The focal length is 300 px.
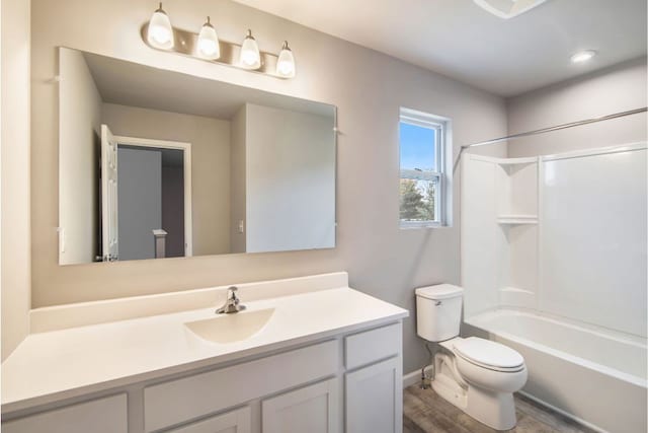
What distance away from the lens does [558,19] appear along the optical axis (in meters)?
1.70

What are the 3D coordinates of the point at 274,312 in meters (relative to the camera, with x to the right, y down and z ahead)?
(-0.23, 0.46, 1.42)

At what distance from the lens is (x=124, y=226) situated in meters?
1.32

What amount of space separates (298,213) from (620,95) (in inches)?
102

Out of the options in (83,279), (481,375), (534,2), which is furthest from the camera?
(481,375)

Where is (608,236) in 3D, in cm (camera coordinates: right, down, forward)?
(220, 16, 229)

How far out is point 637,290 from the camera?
2.15m

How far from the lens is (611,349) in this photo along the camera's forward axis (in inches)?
86.7

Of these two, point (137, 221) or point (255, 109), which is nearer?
point (137, 221)

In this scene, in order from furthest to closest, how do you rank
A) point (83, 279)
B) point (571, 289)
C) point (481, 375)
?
point (571, 289) → point (481, 375) → point (83, 279)

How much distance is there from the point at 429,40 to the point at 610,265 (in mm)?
2174

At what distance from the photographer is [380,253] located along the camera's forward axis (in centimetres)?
206

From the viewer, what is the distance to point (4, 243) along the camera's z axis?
0.94 meters

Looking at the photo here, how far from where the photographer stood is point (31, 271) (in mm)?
1155

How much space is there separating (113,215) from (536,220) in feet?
10.4

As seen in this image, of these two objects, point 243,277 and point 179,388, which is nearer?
point 179,388

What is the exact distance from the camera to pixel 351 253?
194 centimetres

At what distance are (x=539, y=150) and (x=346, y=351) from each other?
8.69 feet

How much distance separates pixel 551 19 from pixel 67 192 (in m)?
2.61

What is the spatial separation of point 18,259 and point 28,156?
39cm

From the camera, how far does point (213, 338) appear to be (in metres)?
1.32

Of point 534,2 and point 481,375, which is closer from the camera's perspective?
point 534,2

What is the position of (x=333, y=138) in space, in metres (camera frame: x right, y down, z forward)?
(0.06, -0.49, 1.85)
